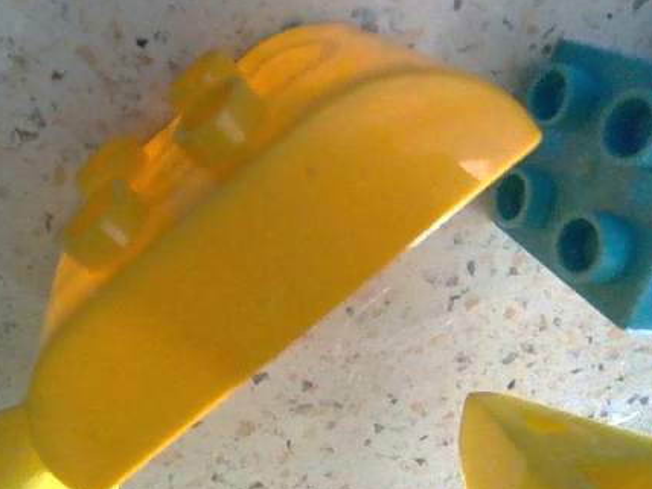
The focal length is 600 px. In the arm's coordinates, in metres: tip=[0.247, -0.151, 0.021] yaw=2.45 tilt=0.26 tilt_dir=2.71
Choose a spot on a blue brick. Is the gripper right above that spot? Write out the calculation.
Blue brick: pixel (640, 200)
Spot straight below the gripper: (274, 370)
Gap right in the image ~ 0.041 m
Gap up in the image ~ 0.039 m
Image right, in the arm's axes = (cos(yaw), sin(yaw)) = (cos(2.45), sin(2.45)) = (-0.770, 0.638)
Image up, in the arm's axes = (-sin(yaw), cos(yaw)) = (-0.638, -0.770)
Move = gap right * image right + gap up * image up = 0.041 * (-0.770, 0.638) + 0.039 * (-0.638, -0.770) = (-0.056, -0.004) m
Goal = tip + move = (0.247, -0.151) + (-0.056, -0.004) = (0.191, -0.155) m
Distance to move = sqrt((-0.056)**2 + (-0.004)**2) = 0.056 m
Lined up (within 0.02 m)? 0.056 >= 0.02, so no
